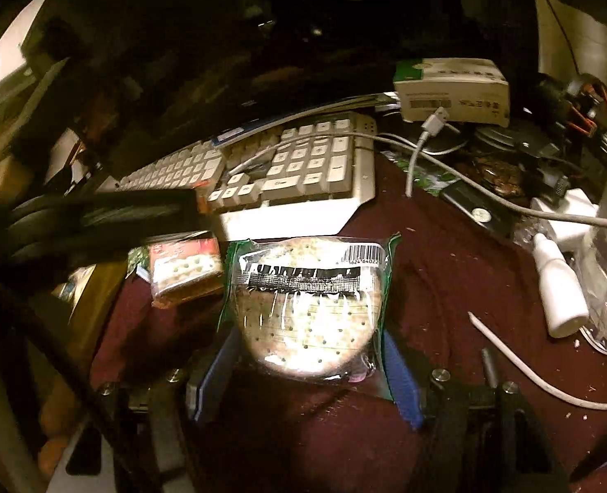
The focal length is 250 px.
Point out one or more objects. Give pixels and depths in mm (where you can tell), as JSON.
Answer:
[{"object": "white carton", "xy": [455, 90], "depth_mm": 143}, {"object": "round cracker pack", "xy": [309, 305], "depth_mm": 113}, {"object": "small white bottle", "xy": [557, 293]}]

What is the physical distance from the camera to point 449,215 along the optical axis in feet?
0.46

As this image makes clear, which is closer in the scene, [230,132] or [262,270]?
[262,270]

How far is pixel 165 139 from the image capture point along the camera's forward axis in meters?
0.31

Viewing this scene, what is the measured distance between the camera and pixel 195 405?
60 mm

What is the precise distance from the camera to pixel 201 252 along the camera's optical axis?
16.8 centimetres

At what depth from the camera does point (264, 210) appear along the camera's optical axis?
0.21m

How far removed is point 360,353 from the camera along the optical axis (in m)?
0.10

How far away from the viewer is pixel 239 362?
12.0 centimetres

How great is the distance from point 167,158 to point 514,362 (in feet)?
1.42

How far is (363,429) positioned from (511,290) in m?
0.10

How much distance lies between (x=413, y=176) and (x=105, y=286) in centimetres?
30.9

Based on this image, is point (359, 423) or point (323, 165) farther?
point (323, 165)

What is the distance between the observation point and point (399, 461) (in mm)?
70

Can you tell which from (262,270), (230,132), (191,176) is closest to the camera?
(262,270)

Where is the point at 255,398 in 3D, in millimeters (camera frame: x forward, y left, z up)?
(112, 25, -78)

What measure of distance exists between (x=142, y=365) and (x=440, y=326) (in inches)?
7.84

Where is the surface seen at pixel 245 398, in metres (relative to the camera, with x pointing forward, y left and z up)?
(0.113, 0.031, -0.079)
